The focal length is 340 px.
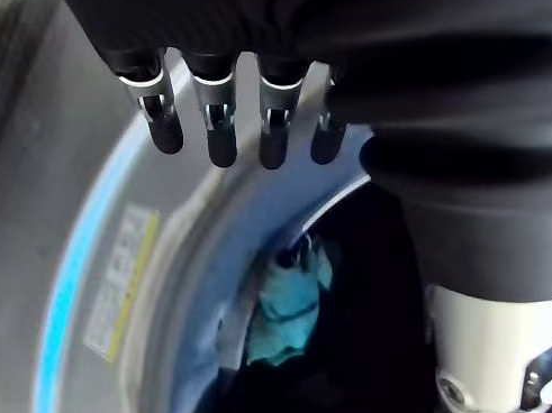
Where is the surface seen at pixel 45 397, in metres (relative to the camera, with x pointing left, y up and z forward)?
(0.157, -0.131, 0.237)

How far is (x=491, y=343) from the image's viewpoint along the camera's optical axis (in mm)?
68

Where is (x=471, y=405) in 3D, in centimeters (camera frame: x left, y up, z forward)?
(-4.7, -4.8, 8.0)

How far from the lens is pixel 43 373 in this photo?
0.805 ft

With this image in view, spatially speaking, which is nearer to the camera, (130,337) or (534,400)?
(534,400)

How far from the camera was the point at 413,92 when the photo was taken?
0.055 metres

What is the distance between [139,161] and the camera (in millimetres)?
241

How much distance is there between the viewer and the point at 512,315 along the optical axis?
0.204 feet

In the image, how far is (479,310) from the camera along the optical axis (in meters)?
0.065

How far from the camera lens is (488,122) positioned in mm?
50

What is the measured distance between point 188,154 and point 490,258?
18.9 centimetres

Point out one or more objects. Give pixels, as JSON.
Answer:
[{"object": "teal cloth", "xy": [288, 308]}]

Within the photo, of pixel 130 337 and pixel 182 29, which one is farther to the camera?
pixel 130 337

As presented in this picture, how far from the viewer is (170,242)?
206 millimetres

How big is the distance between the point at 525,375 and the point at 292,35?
0.087 m

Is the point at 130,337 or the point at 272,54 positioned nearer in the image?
the point at 272,54
